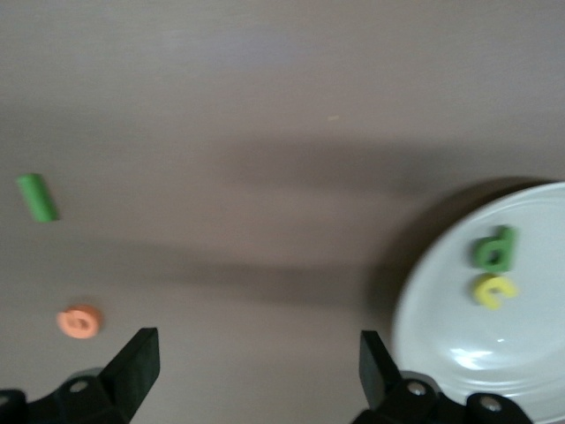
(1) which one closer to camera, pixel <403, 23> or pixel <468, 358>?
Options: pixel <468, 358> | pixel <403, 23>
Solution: pixel <403, 23>
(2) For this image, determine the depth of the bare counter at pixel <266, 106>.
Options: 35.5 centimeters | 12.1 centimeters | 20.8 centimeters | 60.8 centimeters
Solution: 20.8 centimeters
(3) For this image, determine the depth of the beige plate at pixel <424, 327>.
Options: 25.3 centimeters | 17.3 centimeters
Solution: 25.3 centimeters
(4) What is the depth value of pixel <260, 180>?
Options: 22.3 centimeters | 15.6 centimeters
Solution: 22.3 centimeters
